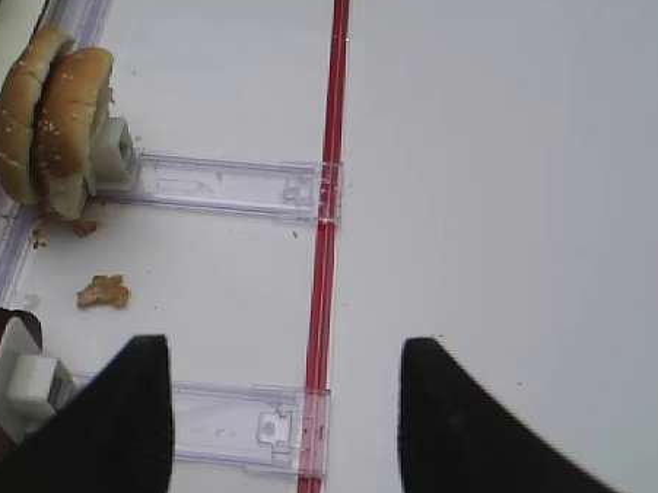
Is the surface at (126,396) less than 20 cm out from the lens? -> Yes
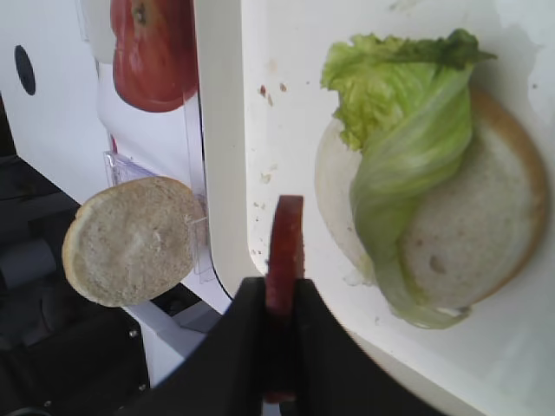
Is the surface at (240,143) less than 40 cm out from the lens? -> Yes
